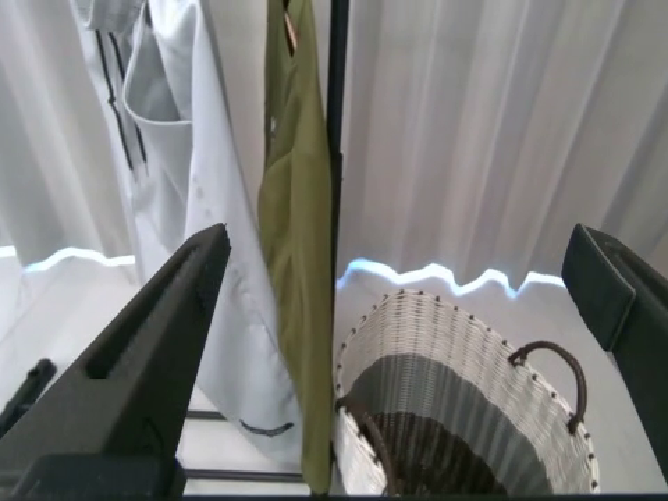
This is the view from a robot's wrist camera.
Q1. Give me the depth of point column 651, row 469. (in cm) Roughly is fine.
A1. 103 cm

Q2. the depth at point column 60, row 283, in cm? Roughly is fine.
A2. 146 cm

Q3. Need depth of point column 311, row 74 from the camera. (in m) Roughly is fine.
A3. 0.37 m

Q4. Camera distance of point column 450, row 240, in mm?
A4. 1473 mm

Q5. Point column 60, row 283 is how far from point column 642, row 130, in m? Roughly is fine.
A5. 1.80 m

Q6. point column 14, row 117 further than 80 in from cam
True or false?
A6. false

